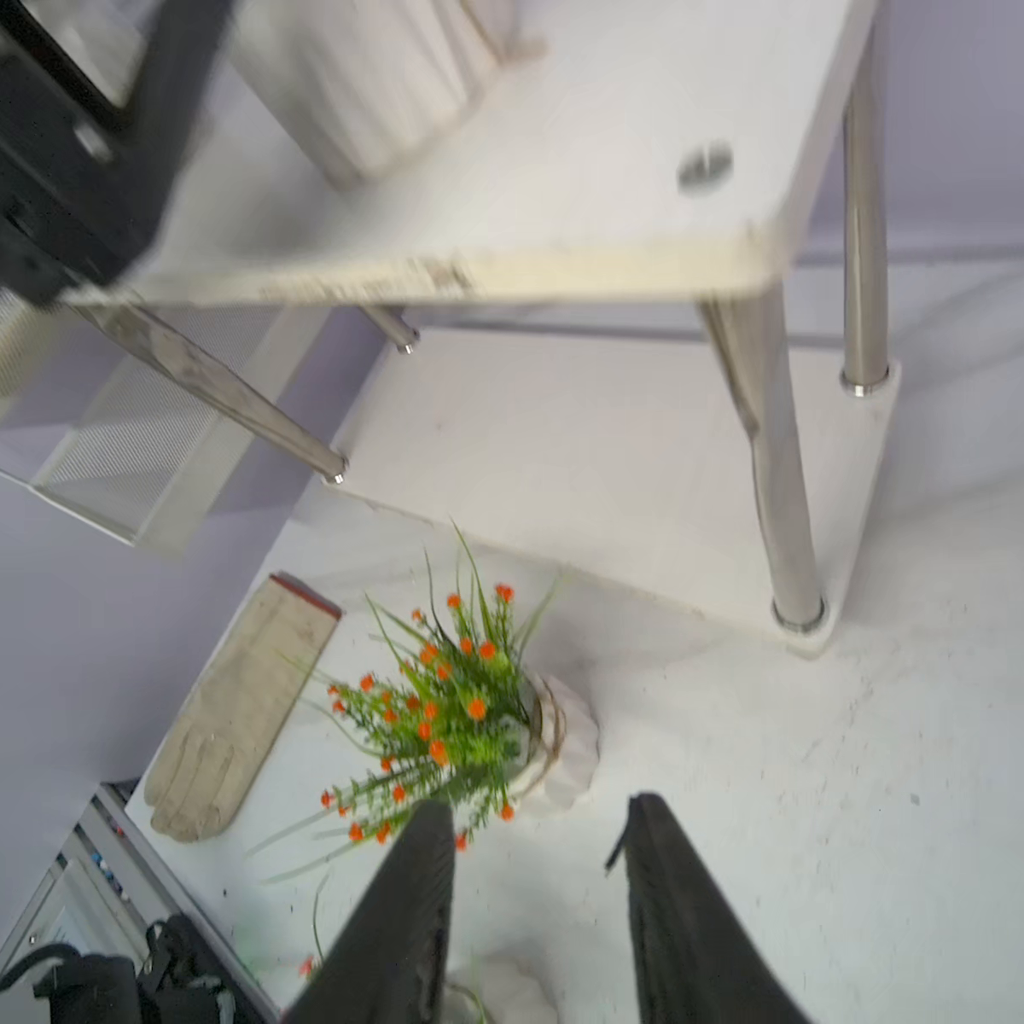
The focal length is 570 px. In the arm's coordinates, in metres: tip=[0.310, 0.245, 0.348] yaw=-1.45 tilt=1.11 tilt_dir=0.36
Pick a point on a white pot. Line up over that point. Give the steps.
White pot: at (369, 76)
Where the gripper would land: (777, 893)
Gap right in the image ≈ -0.039 m
Gap up in the image ≈ 0.197 m
Image right, in the arm's axes = (cos(yaw), sin(yaw)) = (cos(-1.45), sin(-1.45)) = (0.121, -0.993)
Image up, in the arm's axes = (-sin(yaw), cos(yaw)) = (0.993, 0.121)
Move = gap right × image right + gap up × image up = -0.039 × (0.121, -0.993) + 0.197 × (0.993, 0.121) = (0.191, 0.063) m
Goal = tip + move = (0.310, 0.245) + (0.191, 0.063) = (0.501, 0.308) m
Length of the move = √(0.191² + 0.063²) = 0.201 m
Lined up before moving (within 0.02 m)? 0.201 ≥ 0.02, so no
